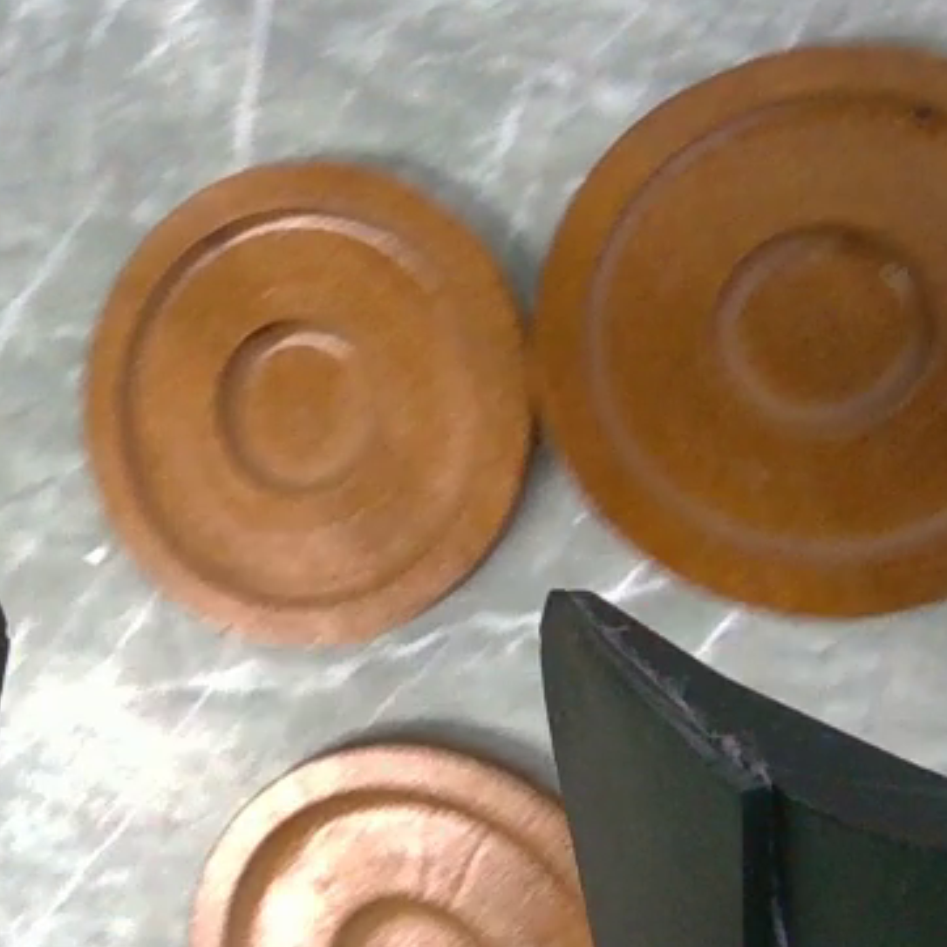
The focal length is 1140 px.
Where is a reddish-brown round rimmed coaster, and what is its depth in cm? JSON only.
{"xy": [843, 325], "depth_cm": 21.7}
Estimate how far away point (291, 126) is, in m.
0.267
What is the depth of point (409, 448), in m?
0.249
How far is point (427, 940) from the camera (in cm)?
24.8
